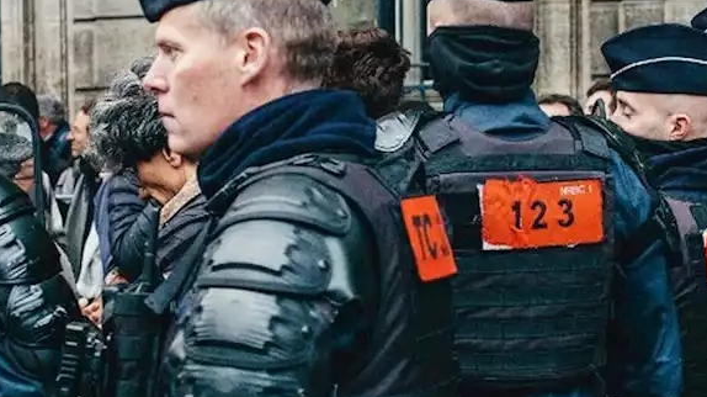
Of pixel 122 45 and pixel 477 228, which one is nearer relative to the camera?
pixel 477 228

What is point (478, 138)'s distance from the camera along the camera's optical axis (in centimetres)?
439

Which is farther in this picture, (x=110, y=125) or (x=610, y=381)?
(x=110, y=125)

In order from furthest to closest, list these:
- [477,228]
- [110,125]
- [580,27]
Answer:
[580,27], [110,125], [477,228]

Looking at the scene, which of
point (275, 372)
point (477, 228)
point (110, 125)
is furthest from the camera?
point (110, 125)

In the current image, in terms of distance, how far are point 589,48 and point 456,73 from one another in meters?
7.36

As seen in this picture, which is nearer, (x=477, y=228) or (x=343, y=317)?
(x=343, y=317)

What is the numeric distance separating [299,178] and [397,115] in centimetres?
185

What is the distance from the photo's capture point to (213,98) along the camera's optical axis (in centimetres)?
286

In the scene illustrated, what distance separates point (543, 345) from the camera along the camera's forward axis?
13.7ft

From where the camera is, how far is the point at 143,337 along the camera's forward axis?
288 cm

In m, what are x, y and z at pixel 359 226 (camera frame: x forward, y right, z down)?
(2.74, 0.01, 0.04)

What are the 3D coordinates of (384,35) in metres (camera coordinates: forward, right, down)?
(5.14, 0.09, -0.44)

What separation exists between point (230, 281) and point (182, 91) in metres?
0.40

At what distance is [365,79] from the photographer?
503cm

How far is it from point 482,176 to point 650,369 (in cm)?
62

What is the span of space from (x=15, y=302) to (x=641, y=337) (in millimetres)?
1711

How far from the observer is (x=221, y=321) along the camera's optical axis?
8.45ft

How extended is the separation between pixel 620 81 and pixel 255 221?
9.04 ft

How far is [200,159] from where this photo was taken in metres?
2.92

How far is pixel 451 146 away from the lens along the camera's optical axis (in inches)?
172

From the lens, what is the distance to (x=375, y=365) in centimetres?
276

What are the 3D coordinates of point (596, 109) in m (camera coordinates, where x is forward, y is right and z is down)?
(8.35, 1.08, -0.40)
